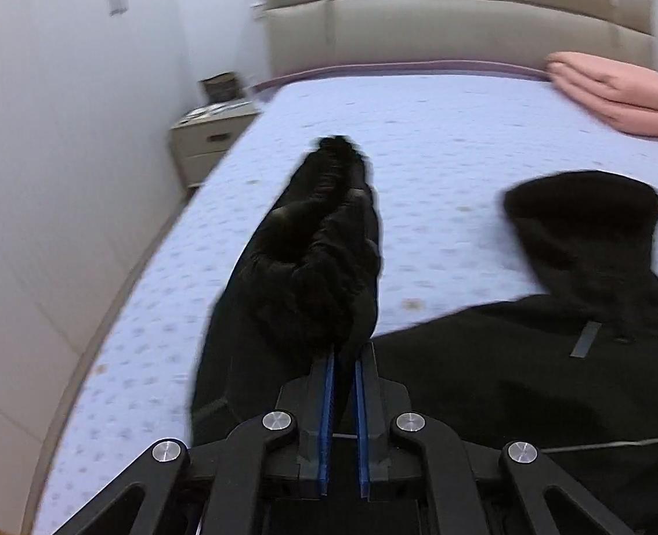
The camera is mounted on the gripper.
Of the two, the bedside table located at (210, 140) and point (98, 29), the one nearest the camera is point (98, 29).
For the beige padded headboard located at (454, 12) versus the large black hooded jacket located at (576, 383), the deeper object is the beige padded headboard.
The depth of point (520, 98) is one hundred four centimetres.
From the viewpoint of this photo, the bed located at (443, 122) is eighty-eight centimetres away.
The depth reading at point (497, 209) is fifty-six centimetres.
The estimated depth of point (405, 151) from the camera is seventy-six centimetres.
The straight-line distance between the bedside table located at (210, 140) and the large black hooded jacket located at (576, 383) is one hundred seventy-two centimetres.
